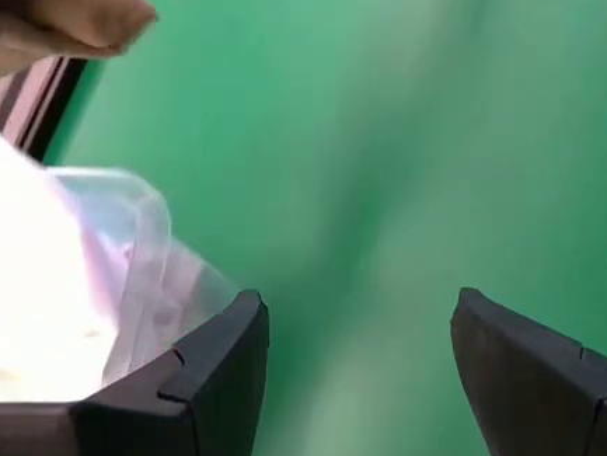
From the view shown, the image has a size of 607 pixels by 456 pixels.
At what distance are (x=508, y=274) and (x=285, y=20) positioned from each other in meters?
0.29

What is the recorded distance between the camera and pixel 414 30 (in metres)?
0.37

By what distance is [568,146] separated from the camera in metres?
0.31

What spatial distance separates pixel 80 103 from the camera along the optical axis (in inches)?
17.88

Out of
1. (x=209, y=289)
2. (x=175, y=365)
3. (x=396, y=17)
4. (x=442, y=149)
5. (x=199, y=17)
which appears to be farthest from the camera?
(x=199, y=17)

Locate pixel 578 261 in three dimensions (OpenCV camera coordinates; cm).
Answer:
(17.6, 2.2, 28.3)

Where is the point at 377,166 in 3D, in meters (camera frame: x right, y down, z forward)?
(0.056, -0.047, 0.343)

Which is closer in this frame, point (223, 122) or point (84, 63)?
point (223, 122)

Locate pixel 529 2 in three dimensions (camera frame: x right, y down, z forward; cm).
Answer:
(17.8, -17.8, 35.3)

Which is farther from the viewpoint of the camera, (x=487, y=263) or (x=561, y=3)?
(x=561, y=3)

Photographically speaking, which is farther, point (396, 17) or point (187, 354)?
point (396, 17)

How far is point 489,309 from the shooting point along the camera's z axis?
0.09 metres

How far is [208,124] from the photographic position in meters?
0.40

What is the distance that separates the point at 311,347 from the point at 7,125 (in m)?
0.38

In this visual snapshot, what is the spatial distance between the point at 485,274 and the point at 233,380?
0.847 ft

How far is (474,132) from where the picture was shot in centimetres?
33.1

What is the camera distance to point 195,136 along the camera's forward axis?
1.315 feet

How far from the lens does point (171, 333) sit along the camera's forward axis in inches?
8.52

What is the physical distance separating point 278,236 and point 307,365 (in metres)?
0.10

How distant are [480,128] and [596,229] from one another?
4.13 inches

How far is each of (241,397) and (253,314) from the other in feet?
0.05

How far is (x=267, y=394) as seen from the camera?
31.0 centimetres

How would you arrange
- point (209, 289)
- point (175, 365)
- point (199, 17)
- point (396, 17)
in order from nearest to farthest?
point (175, 365)
point (209, 289)
point (396, 17)
point (199, 17)
